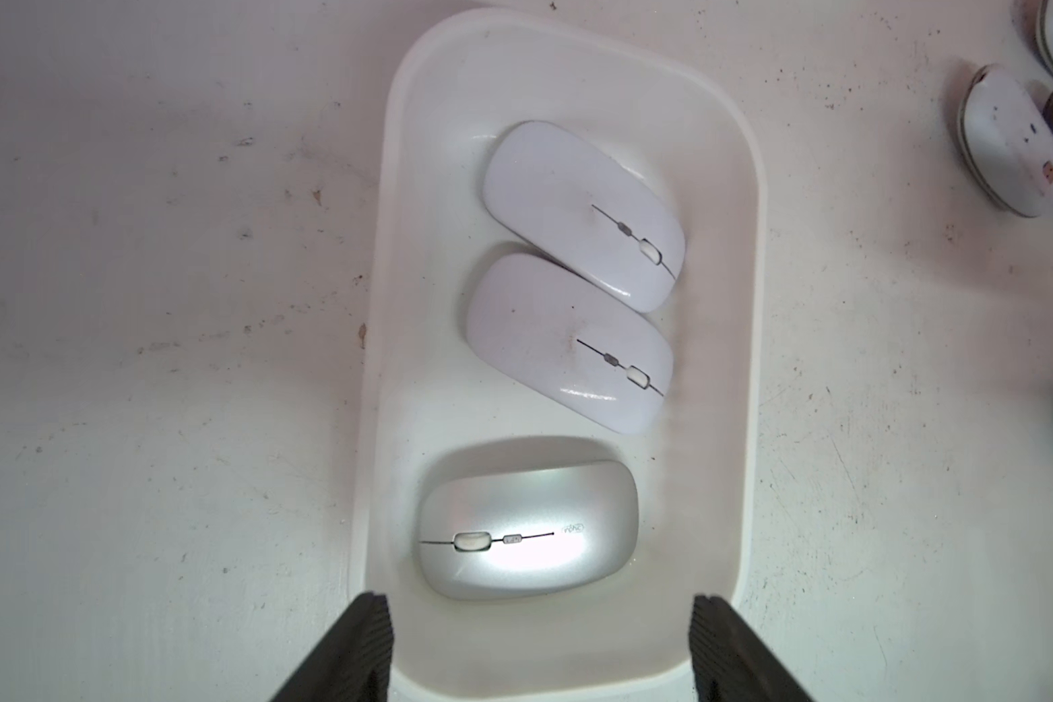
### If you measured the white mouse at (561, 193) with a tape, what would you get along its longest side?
approximately 4.3 inches

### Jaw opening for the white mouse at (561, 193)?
approximately 2.2 inches

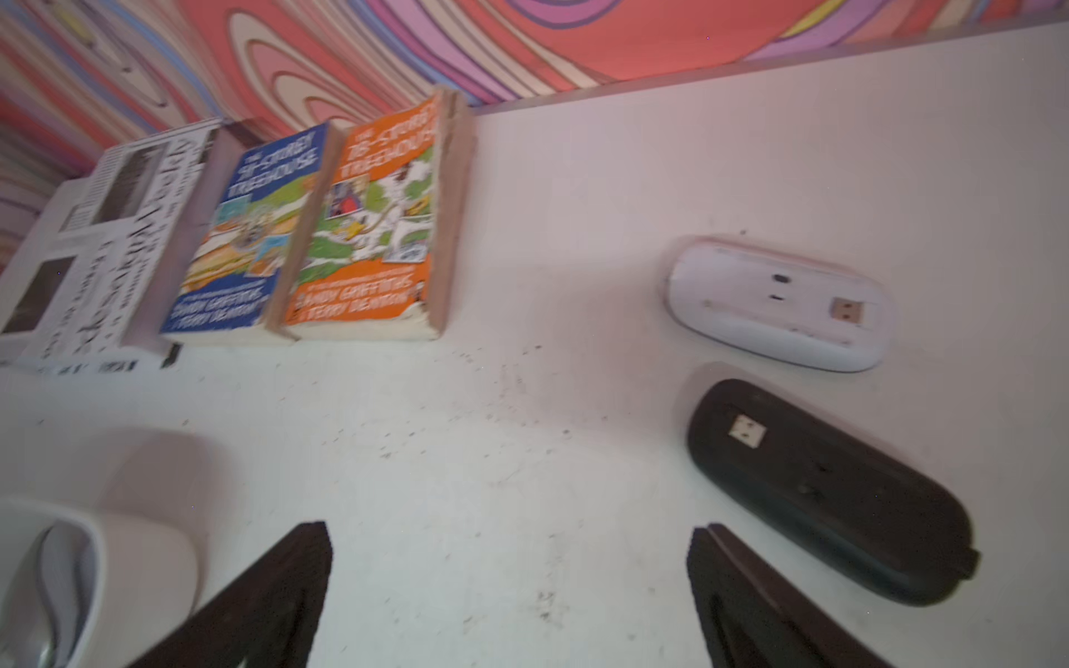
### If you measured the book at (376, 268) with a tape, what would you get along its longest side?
approximately 7.8 inches

